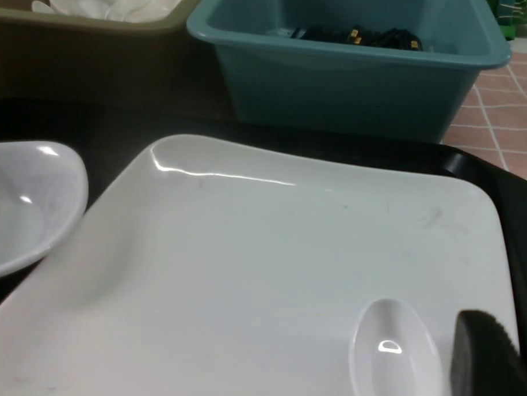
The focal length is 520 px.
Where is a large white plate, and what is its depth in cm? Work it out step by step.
Position in the image: (195, 301)
Edge pixels: (33, 272), (508, 272)
Size in the image = 508 - 33 = 475 px
Actual size ≈ 25.3 cm
Distance = focal length × actual size / size in the image = 520 × 25.3 / 475 = 27.7 cm
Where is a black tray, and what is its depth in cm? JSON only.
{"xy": [109, 134], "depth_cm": 39.9}
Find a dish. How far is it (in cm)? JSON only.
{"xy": [22, 179], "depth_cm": 33.3}
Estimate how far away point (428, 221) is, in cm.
33.9
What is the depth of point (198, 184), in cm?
34.7
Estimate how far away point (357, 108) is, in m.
0.396
